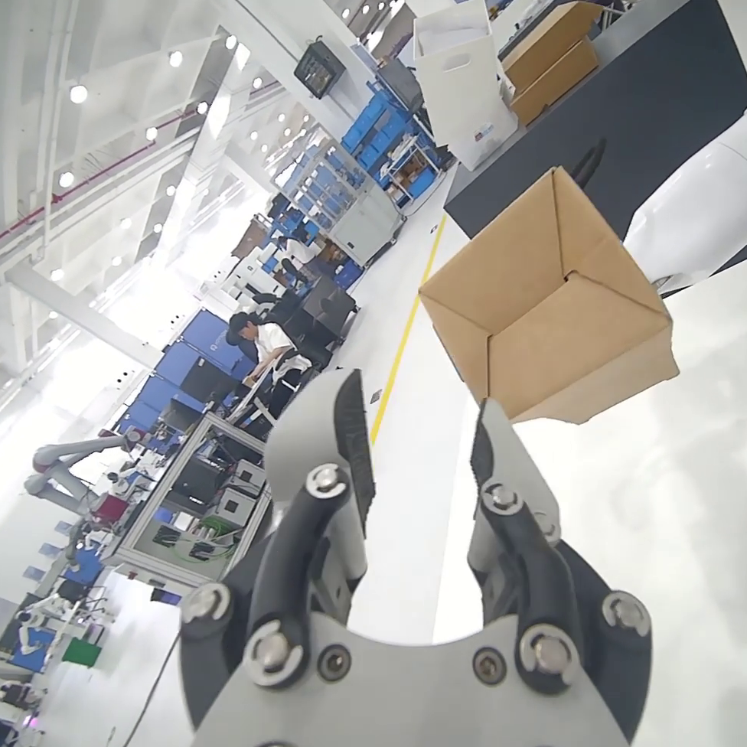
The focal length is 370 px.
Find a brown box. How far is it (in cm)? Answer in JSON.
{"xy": [544, 315], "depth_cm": 16.4}
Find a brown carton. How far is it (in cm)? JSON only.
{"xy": [568, 24], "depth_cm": 76.4}
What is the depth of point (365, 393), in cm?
319.4
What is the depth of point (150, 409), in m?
5.51
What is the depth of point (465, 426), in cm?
78.9
